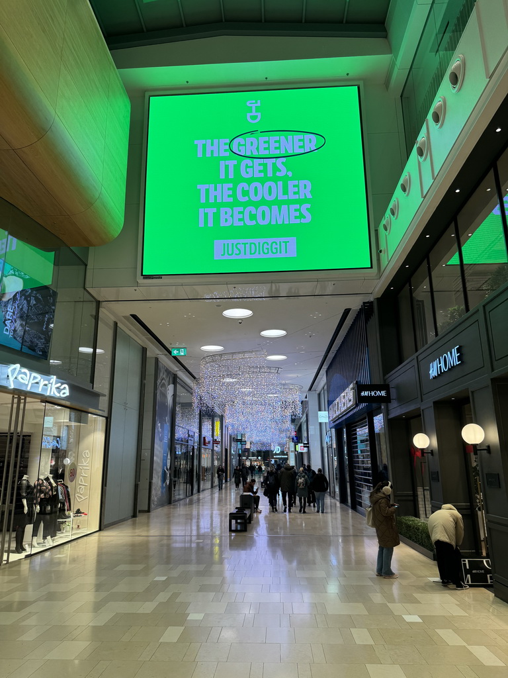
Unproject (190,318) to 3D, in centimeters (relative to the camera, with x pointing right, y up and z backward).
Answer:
(-168, 56, -1227)

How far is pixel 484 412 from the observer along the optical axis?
557cm

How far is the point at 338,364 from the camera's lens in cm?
1634

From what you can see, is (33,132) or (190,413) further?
(190,413)

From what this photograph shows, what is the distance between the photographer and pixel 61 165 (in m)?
6.66

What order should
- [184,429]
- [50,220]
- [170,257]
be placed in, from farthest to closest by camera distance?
[184,429]
[170,257]
[50,220]

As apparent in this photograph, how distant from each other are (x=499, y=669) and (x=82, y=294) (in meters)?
9.32

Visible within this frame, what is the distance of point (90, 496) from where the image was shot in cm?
1064

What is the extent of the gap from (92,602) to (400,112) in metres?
10.9

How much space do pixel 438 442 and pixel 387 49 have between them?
860cm

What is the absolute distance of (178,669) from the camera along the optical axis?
352cm

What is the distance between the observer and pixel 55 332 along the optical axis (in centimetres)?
869

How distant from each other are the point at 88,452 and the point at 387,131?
32.8 feet

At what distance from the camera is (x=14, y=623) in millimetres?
4566

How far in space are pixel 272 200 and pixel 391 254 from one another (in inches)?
113

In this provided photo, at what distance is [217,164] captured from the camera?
33.8 feet

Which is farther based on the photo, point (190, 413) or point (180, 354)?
point (190, 413)

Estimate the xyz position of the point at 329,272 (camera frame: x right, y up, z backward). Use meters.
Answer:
(1.58, 1.38, -9.57)

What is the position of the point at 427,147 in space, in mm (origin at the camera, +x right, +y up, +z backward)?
(2526, 2786, -6691)

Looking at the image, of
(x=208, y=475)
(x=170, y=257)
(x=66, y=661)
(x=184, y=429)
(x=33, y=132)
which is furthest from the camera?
(x=208, y=475)

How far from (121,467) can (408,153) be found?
10.6 metres

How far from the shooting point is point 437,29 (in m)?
7.28

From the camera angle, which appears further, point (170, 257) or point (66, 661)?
point (170, 257)
